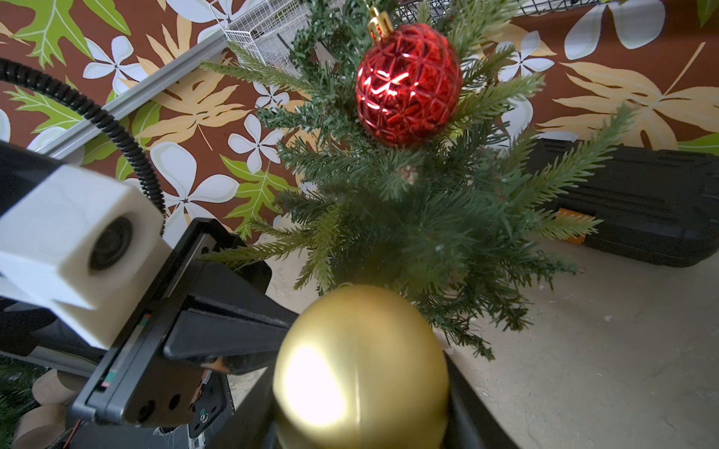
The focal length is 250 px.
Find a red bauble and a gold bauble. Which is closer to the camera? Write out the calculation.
Red bauble: at (408, 88), depth ~ 11.4 cm
Gold bauble: at (360, 385), depth ~ 6.5 cm
Depths: 6.5 < 11.4
Closer: gold bauble
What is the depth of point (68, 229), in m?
0.068
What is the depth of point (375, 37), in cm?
12.8
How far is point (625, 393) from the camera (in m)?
0.265
